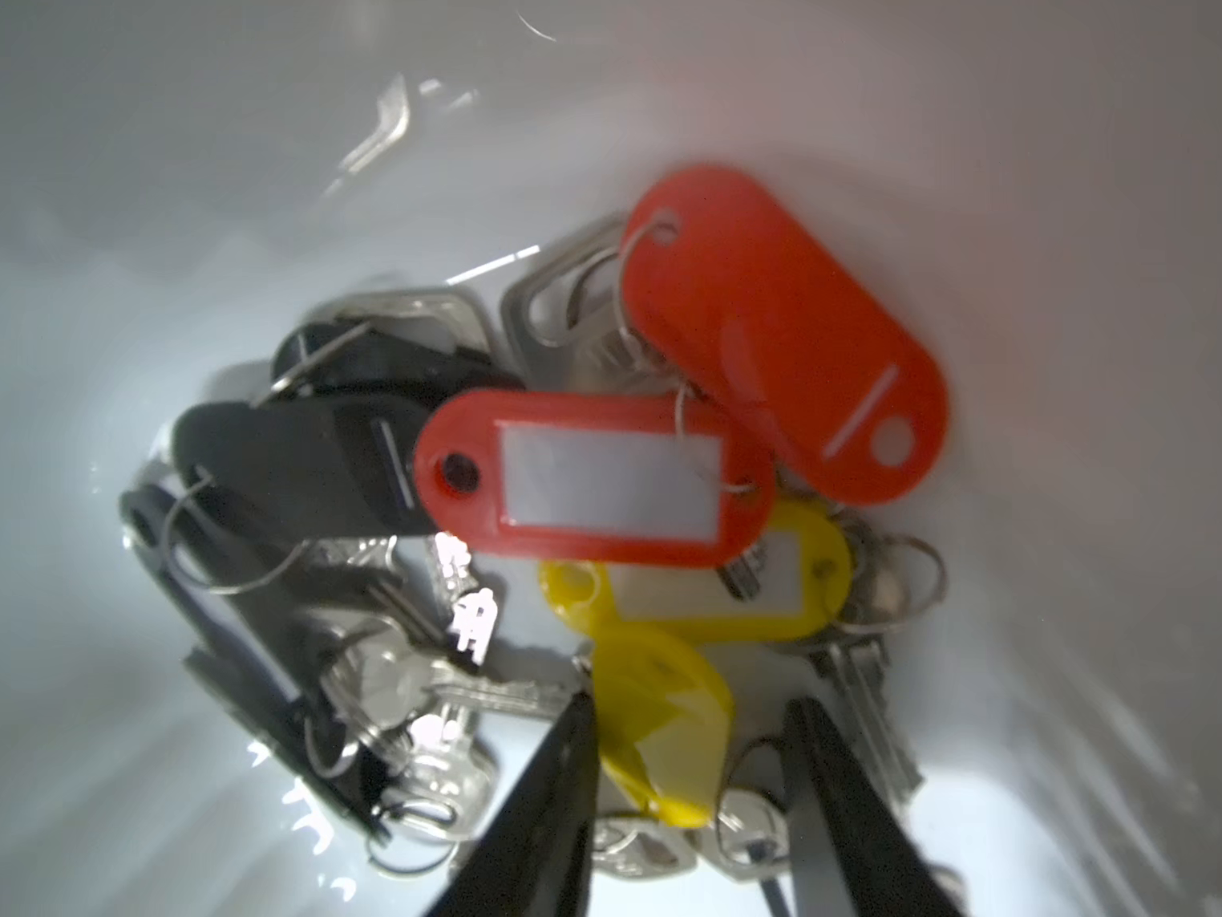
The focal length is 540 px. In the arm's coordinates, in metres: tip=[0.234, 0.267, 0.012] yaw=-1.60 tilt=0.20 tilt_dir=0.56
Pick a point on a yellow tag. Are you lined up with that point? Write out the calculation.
Yellow tag: pixel (661, 721)
Spot straight below the gripper: (672, 734)
Offset right in the image: about 0.000 m
Offset up in the image: about 0.010 m
Image right, in the arm's axes = (cos(yaw), sin(yaw)) = (cos(-1.60), sin(-1.60)) = (-0.029, -1.000)
Image up, in the arm's axes = (-sin(yaw), cos(yaw)) = (1.000, -0.029)
Move = offset right * image right + offset up * image up = 0.000 * (-0.029, -1.000) + 0.010 * (1.000, -0.029) = (0.010, 0.000) m
Goal = tip + move = (0.234, 0.267) + (0.010, 0.000) = (0.244, 0.267) m
Distance to move = sqrt(0.010^2 + 0.000^2) = 0.010 m
Lined up (within 0.02 m)? 0.010 < 0.02, so yes
